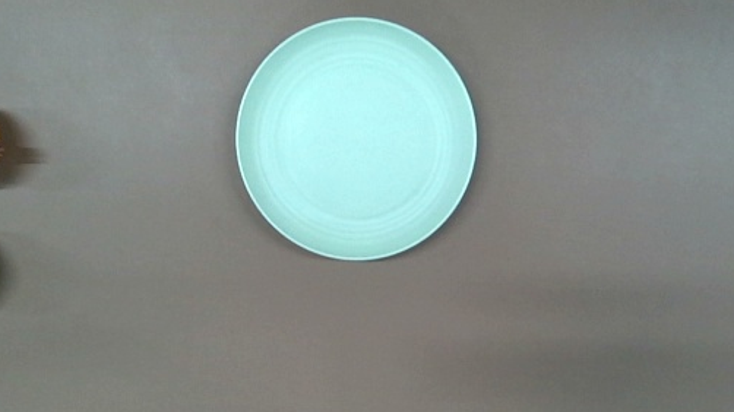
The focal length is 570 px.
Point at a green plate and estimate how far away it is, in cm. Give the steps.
Pixel: (358, 133)
Edges: (356, 18), (356, 259)
Apparent span = 259 − 18 = 241 px
Physical span ≈ 22.7 cm
Distance from the camera = focal length × physical span ÷ apparent span = 570 × 22.7 ÷ 241 = 53.7 cm
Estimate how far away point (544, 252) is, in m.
0.565
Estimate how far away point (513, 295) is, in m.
0.571
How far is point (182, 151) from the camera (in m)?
0.560
